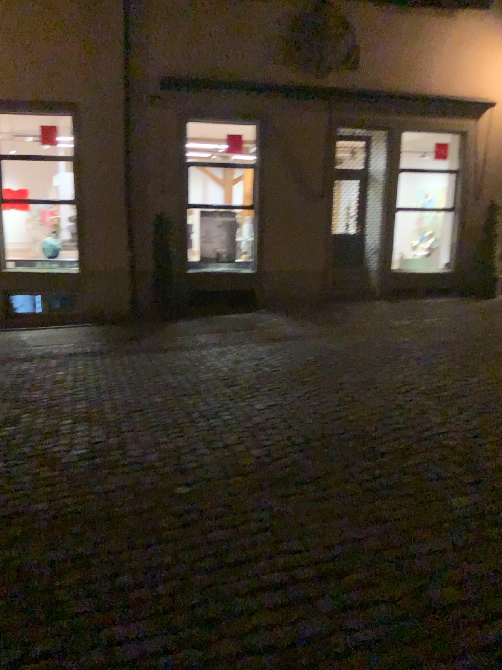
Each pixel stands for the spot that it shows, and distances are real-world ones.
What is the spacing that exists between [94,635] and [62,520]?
111 centimetres

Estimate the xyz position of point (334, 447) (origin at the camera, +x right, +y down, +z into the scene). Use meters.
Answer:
(0.64, 0.91, 4.20)

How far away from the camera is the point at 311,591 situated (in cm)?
247

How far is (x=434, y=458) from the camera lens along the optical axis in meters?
3.91

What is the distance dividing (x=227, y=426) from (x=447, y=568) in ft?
7.94

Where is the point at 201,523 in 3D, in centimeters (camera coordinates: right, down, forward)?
(-27, 109, 310)

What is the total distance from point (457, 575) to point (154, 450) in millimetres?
2411

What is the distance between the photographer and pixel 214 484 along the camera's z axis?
361 centimetres

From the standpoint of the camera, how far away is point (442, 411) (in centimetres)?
494

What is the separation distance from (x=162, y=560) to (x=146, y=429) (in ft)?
6.63

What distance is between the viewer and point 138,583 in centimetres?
258

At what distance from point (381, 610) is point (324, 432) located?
7.41ft

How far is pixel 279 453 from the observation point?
13.5 feet

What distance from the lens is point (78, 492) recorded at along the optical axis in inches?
141

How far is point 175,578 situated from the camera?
2604mm

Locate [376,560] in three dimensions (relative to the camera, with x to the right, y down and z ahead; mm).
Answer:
(615, 1128, 2693)

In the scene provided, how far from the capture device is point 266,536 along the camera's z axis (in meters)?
2.93
